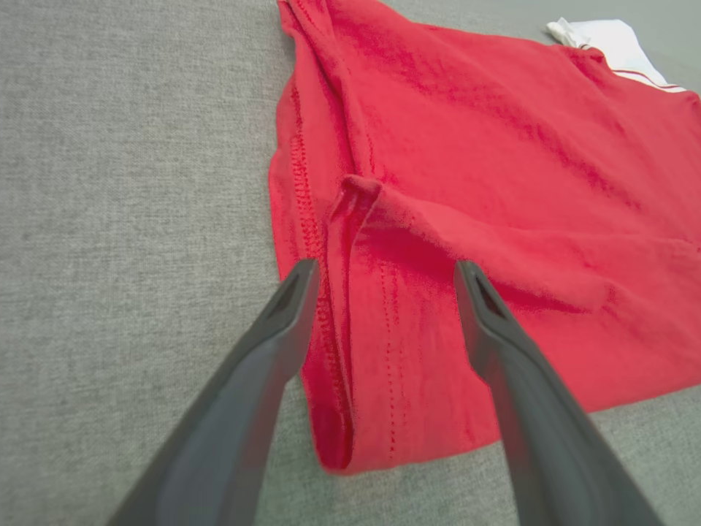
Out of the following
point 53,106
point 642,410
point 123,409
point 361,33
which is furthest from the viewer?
point 361,33

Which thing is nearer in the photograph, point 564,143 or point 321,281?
point 321,281

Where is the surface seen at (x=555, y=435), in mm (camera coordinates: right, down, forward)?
(35, 30, 59)

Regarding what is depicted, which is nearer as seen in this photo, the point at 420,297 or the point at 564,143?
the point at 420,297

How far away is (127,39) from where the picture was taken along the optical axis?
6.18 inches

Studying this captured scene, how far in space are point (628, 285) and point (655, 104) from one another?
0.690 ft

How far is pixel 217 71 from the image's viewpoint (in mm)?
162

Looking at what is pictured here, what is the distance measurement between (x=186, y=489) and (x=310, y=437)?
0.066 m

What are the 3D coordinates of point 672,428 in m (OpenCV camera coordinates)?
(0.155, 0.080, 0.158)

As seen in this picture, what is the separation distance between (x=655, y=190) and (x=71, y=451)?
0.319 m

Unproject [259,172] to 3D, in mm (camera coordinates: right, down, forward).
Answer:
(-37, -37, 146)

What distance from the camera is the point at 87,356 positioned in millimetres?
109

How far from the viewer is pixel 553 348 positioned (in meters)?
0.149

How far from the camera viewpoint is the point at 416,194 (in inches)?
6.38

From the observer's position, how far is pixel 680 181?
0.236m

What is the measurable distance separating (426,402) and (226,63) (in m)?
0.171

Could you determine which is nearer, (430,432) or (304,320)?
(304,320)

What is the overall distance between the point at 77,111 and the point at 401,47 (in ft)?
0.497

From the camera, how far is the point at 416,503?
0.118 metres

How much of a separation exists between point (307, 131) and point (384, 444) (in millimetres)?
123

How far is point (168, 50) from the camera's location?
159mm

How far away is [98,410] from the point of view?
0.347ft

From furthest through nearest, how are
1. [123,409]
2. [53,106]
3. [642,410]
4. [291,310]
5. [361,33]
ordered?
[361,33]
[642,410]
[53,106]
[123,409]
[291,310]
